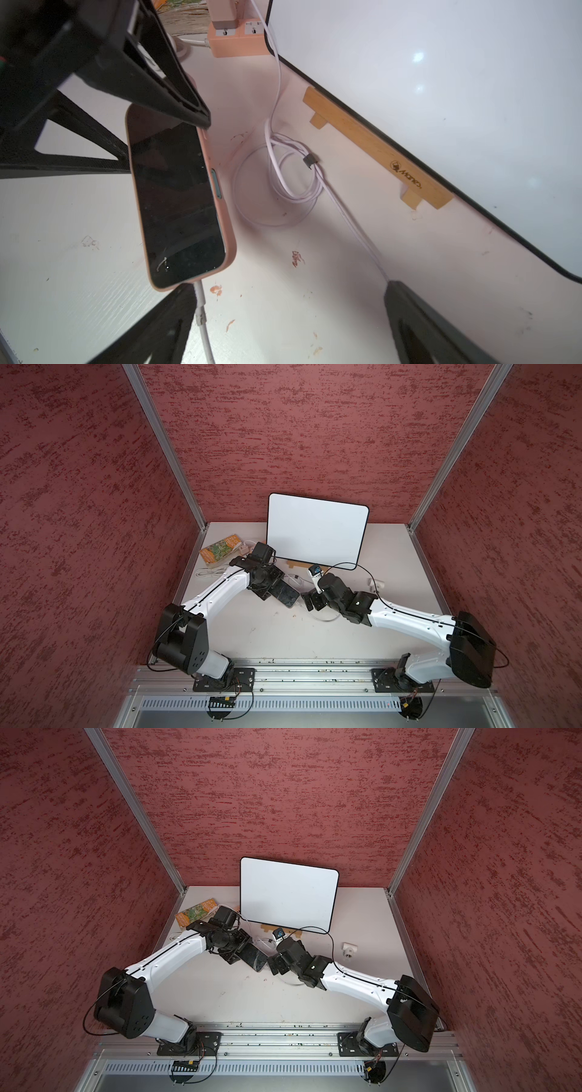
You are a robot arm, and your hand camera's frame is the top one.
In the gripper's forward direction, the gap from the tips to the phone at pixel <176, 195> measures 2.5 inches.
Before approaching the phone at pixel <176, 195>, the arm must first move 3.2 inches to the left and 0.5 inches up.
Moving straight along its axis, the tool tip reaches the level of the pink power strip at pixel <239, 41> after 13.8 inches.
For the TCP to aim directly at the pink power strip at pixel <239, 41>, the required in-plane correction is 3.4 inches to the left and 5.1 inches up.
